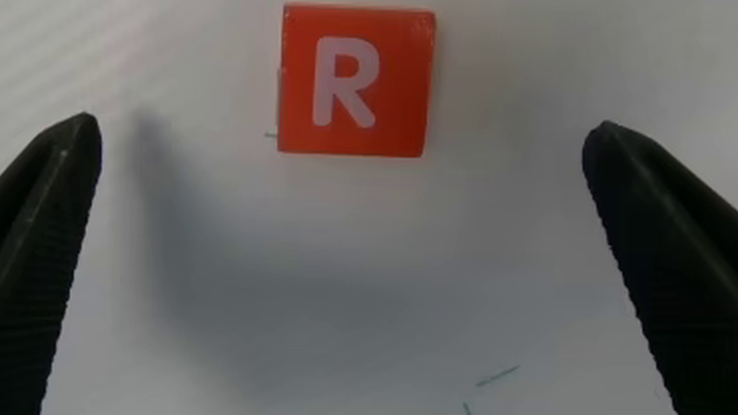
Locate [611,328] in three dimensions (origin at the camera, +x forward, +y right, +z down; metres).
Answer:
(0.170, 0.059, 0.029)

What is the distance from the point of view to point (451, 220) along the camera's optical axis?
0.506 feet

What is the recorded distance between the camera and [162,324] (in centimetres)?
15.4

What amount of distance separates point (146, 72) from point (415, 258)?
75 millimetres

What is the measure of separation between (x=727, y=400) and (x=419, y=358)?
0.274 feet

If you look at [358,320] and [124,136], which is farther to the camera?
[358,320]

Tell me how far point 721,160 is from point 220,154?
0.114 metres

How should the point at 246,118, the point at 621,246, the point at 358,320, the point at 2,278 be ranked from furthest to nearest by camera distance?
the point at 358,320 > the point at 246,118 > the point at 621,246 > the point at 2,278

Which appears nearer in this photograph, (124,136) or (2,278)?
(2,278)

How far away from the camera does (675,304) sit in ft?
0.331

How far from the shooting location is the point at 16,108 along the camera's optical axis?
132 millimetres

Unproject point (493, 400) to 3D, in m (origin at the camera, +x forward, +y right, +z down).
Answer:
(0.173, 0.031, 0.049)

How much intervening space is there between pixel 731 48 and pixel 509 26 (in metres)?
0.049

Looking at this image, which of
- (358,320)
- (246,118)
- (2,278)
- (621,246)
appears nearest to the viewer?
(2,278)

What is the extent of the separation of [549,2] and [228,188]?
0.081m

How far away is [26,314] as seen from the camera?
0.279ft

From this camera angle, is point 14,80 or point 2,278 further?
point 14,80

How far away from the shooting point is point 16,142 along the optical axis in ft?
0.441

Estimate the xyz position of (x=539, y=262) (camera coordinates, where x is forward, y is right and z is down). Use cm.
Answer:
(16.1, 4.0, 1.3)

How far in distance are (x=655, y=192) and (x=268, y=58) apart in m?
0.078

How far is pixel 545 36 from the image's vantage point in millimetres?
142

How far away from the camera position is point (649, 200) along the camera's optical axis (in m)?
0.107

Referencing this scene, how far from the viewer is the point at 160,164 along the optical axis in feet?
0.461
